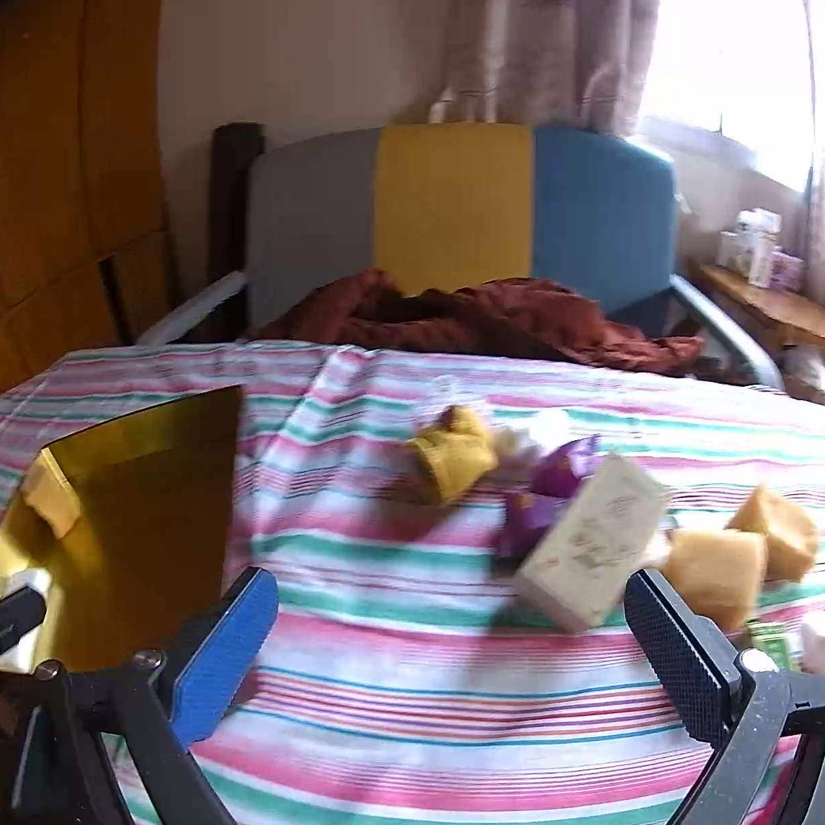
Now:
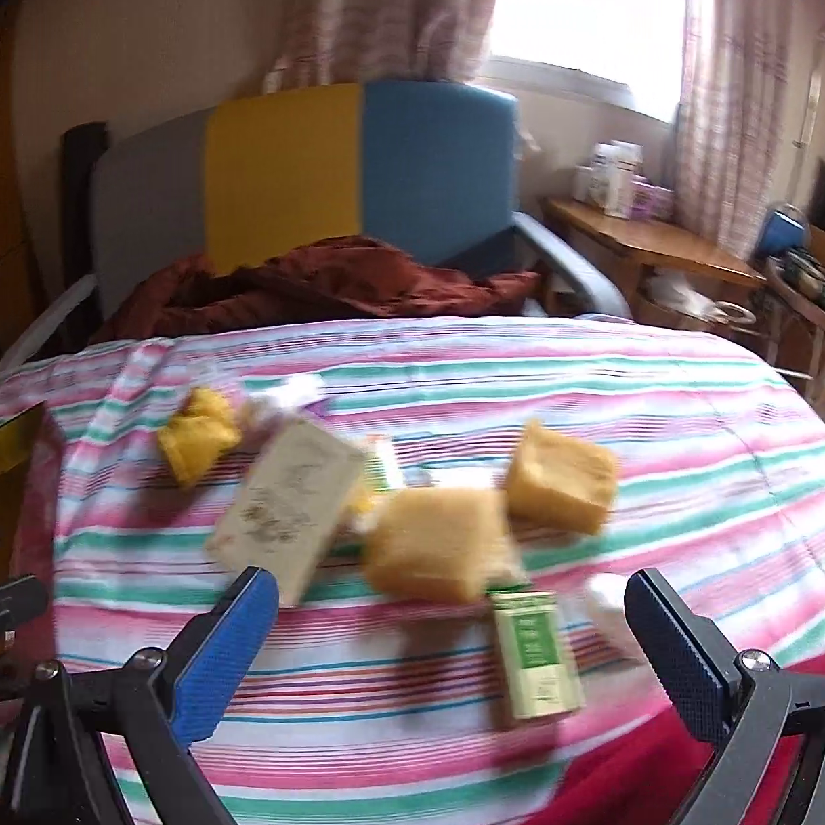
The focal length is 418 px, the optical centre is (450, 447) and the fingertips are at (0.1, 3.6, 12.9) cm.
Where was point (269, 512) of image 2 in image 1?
[597, 539]
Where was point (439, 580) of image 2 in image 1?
[729, 607]
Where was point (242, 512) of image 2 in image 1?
[569, 537]
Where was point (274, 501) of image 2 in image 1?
[601, 529]
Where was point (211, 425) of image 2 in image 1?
[476, 445]
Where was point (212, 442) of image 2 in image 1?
[477, 463]
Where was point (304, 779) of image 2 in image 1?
[583, 797]
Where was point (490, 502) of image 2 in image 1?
[758, 545]
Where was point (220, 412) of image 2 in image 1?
[482, 434]
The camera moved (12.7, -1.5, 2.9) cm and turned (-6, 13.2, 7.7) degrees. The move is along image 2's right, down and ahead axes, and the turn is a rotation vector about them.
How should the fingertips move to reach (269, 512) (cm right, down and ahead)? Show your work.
Match in image 1: (597, 539)
Lens distortion: too large to triangulate
Depth: about 20.4 cm
Right of the camera: about -9.5 cm
Down from the camera: about 3.4 cm
From the fingertips = (right, down, depth) - fingertips = (-9.5, 3.4, 20.4) - (0.1, 3.6, 12.9) = (-9.6, -0.2, 7.5) cm
Would closing now pinch that exact spot? no
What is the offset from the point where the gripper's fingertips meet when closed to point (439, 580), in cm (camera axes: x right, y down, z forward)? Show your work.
Match in image 1: (729, 607)
Lens distortion: too large to triangulate
Depth: about 20.2 cm
Right of the camera: about -0.5 cm
Down from the camera: about 6.7 cm
From the fingertips = (right, down, depth) - fingertips = (-0.5, 6.7, 20.2) - (0.1, 3.6, 12.9) = (-0.6, 3.1, 7.3) cm
Would closing now pinch that exact spot? no
